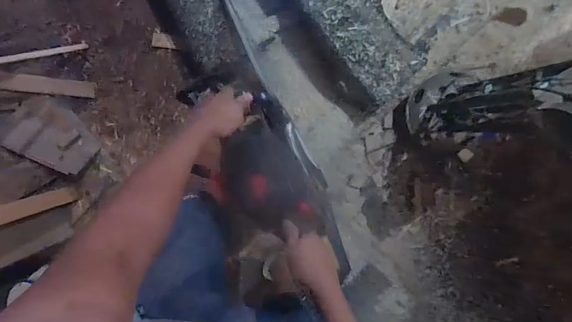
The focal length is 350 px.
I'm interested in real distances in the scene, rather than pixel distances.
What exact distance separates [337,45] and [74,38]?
88.2 centimetres

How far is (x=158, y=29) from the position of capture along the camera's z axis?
1135mm

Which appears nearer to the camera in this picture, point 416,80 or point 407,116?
point 416,80

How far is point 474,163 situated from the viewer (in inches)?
65.84

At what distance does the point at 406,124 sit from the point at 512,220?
24.57 inches

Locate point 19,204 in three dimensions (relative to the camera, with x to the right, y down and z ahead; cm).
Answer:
(-79.3, 12.8, 93.6)

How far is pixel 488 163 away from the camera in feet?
5.437

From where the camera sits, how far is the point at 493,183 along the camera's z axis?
166.8 centimetres

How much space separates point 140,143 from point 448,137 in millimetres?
1212

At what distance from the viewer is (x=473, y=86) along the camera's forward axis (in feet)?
4.528

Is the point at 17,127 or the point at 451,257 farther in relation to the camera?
the point at 451,257

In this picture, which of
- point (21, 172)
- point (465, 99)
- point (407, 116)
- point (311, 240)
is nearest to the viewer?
point (311, 240)

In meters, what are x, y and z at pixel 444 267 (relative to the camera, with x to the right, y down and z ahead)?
(0.707, 0.487, 1.703)

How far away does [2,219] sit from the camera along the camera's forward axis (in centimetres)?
89.8

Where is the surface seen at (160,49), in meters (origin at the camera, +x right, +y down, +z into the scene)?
(-0.436, -0.382, 1.147)

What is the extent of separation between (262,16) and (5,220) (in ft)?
3.188

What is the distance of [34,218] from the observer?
961 mm

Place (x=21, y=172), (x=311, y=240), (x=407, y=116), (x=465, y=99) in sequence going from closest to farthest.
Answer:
(x=311, y=240)
(x=21, y=172)
(x=465, y=99)
(x=407, y=116)

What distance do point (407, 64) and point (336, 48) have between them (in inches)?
7.29

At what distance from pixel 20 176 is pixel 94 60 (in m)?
0.459

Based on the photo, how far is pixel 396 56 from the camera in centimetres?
95.6

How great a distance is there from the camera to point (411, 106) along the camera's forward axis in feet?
5.054
